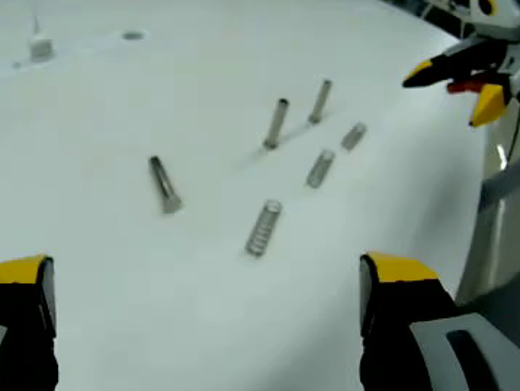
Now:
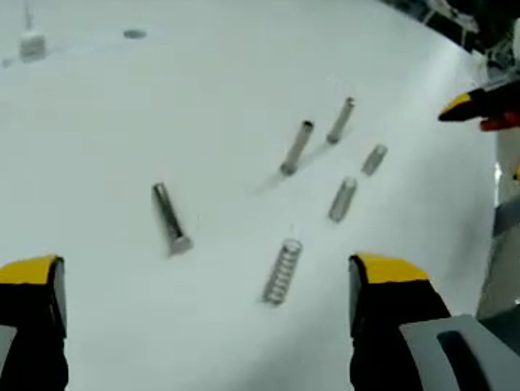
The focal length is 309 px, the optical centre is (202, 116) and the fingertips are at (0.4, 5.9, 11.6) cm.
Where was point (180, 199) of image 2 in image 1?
[173, 169]
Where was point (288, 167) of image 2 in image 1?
[270, 143]
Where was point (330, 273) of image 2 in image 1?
[309, 232]
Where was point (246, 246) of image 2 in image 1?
[231, 207]
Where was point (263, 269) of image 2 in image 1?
[246, 227]
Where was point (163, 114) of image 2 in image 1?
[158, 102]
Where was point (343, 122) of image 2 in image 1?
[322, 102]
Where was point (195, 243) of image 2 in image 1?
[185, 203]
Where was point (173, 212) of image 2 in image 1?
[166, 178]
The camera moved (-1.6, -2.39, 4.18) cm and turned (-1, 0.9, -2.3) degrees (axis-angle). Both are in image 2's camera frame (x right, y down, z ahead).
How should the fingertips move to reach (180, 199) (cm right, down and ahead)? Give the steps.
Match in image 1: (173, 169)
Lens distortion: small
Corrected for the turn = (173, 169) rotated by (1, -0.9, 2.3) degrees = (166, 162)
Parallax in y = 162 − 199 = -37 px
Pixels from centre = 162 − 116 = 46 px
Depth = (focal length × move down − pixels from centre × move ahead) / parallax = (309 × (-2.39) − 46 × 4.18) / (-37) = (-738.51 − 192.28) / (-37) = -930.79 / (-37) = 25.2 cm
Right of the camera = (x − centre x) × depth / focal length = (180 − 202) × 25.2 / 309 = -1.8 cm
Down from the camera = (y − centre y) × depth / focal length = (199 − 116) × 25.2 / 309 = 6.8 cm
Offset = (right, down, depth) − fingertips = (-1.8, 6.8, 25.2) − (0.4, 5.9, 11.6) = (-2.2, 0.9, 13.6) cm
Between the fingers? no
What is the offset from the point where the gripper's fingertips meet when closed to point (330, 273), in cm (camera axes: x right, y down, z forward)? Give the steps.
Match in image 1: (309, 232)
Lens distortion: too large to triangulate
Depth ≈ 20.6 cm
Right of the camera ≈ 10.1 cm
Down from the camera ≈ 12.4 cm
Offset = (right, down, depth) − fingertips = (10.1, 12.4, 20.6) − (0.4, 5.9, 11.6) = (9.7, 6.5, 9.0) cm
Between the fingers? no
